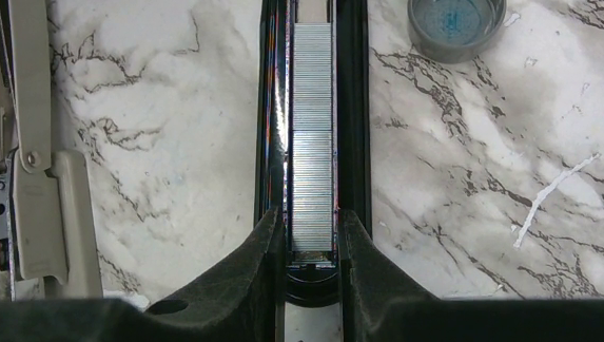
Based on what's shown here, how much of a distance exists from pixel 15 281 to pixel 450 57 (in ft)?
0.543

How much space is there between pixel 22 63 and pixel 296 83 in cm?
10.4

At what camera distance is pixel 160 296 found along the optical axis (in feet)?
0.584

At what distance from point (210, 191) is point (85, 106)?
6.5cm

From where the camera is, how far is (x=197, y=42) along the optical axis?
0.604 ft

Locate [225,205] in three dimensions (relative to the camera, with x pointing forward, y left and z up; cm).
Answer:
(17.6, 2.9, -1.3)

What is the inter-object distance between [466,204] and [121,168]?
0.435ft

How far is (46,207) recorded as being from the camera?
172mm

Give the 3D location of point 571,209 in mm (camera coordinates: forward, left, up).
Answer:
(151, -93, -13)

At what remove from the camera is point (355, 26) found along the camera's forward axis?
0.153 meters

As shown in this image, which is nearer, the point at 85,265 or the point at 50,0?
the point at 85,265

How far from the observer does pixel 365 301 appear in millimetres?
75

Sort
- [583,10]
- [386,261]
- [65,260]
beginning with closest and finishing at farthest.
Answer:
[386,261], [583,10], [65,260]

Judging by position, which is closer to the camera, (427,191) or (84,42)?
(427,191)

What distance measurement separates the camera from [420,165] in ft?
0.533

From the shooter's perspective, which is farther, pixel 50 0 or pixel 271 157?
pixel 50 0

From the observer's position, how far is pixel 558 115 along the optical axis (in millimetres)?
154

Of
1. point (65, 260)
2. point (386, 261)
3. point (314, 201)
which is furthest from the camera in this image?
point (65, 260)

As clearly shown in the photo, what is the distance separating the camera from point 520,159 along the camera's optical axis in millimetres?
155

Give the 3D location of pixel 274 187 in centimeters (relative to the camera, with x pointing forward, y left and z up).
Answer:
(14.0, 0.8, -0.5)

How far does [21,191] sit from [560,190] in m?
0.185

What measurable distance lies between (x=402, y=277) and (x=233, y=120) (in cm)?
10.8

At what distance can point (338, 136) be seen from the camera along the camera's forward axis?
14.5 cm
